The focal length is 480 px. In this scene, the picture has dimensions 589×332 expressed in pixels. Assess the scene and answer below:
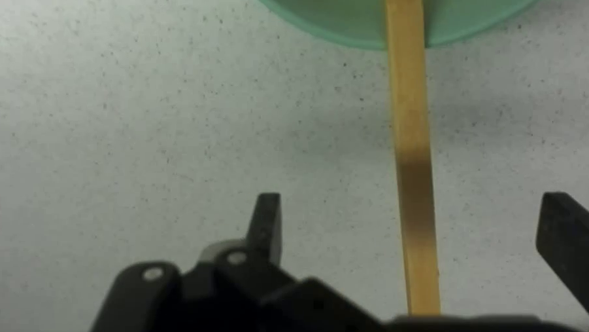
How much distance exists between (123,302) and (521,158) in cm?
32.5

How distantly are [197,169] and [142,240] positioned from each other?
9.8 centimetres

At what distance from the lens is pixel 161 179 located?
0.382 metres

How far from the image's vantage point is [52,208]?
408mm

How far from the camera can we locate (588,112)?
0.325 meters

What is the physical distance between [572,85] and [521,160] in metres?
0.066

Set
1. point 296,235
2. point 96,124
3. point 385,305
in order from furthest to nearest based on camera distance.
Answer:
point 385,305 → point 296,235 → point 96,124

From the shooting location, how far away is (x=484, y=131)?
1.111 ft

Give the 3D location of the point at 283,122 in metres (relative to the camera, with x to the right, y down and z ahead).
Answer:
(-0.008, -0.031, 0.343)

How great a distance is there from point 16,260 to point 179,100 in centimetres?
24.3

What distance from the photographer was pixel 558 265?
0.475 ft

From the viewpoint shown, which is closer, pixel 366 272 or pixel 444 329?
pixel 444 329

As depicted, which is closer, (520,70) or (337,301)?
(337,301)

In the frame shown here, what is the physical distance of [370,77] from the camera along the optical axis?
0.317 metres

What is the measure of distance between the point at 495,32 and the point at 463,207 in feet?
0.485

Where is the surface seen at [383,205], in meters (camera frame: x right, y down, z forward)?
(0.072, 0.032, 0.387)

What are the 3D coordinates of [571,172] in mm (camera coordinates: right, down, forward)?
(211, 5, 357)

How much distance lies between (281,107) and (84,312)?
315mm

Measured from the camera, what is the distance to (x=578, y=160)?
0.350 m

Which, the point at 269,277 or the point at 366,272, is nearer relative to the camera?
the point at 269,277

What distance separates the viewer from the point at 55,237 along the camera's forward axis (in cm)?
42.9

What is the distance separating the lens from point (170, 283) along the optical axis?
108 millimetres

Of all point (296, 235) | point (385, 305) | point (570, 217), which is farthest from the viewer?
point (385, 305)
